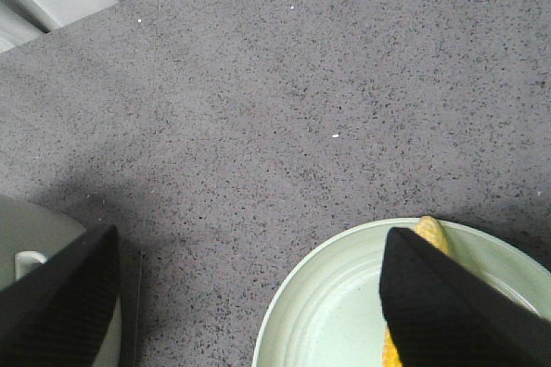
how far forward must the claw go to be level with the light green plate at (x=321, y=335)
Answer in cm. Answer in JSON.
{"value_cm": 13.6}
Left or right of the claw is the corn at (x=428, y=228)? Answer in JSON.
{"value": "right"}
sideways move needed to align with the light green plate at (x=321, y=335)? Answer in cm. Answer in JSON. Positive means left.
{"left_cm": -4.4}
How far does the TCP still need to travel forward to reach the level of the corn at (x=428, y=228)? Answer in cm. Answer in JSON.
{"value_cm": 13.4}
